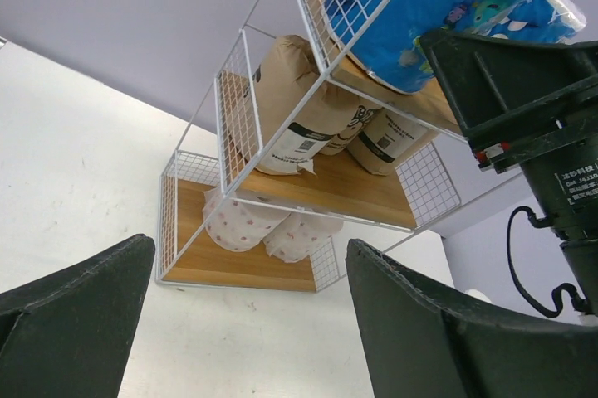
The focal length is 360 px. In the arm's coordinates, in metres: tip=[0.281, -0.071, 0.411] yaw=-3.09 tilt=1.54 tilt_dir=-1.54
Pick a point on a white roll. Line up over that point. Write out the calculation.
White roll: at (241, 224)
Going straight down, the gripper lands at: (86, 391)
Error right in the image ≈ 0.144 m
Error up in the image ≈ 0.236 m
Image right, in the arm's axes = (cos(yaw), sin(yaw)) = (cos(-3.09), sin(-3.09)) = (-0.999, -0.052)
Image up, in the arm's axes = (-sin(yaw), cos(yaw)) = (0.052, -0.999)
Move = error right × image right + error up × image up = 0.144 × (-0.999, -0.052) + 0.236 × (0.052, -0.999) = (-0.132, -0.243) m
New position = tip + move = (0.281, -0.071) + (-0.132, -0.243) = (0.149, -0.314) m
Length of the move = √((-0.132)² + (-0.243)²) = 0.277 m
Already lined up (within 0.02 m)? 0.277 ≥ 0.02, so no
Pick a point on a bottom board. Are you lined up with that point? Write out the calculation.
Bottom board: at (209, 265)
Going straight down, the gripper lands at: (86, 391)
Error right in the image ≈ 0.131 m
Error up in the image ≈ 0.195 m
Image right, in the arm's axes = (cos(yaw), sin(yaw)) = (cos(-3.09), sin(-3.09)) = (-0.999, -0.052)
Image up, in the arm's axes = (-sin(yaw), cos(yaw)) = (0.052, -0.999)
Move = error right × image right + error up × image up = 0.131 × (-0.999, -0.052) + 0.195 × (0.052, -0.999) = (-0.121, -0.202) m
New position = tip + move = (0.281, -0.071) + (-0.121, -0.202) = (0.160, -0.273) m
Length of the move = √((-0.121)² + (-0.202)²) = 0.235 m
Lined up (within 0.02 m)? 0.235 ≥ 0.02, so no
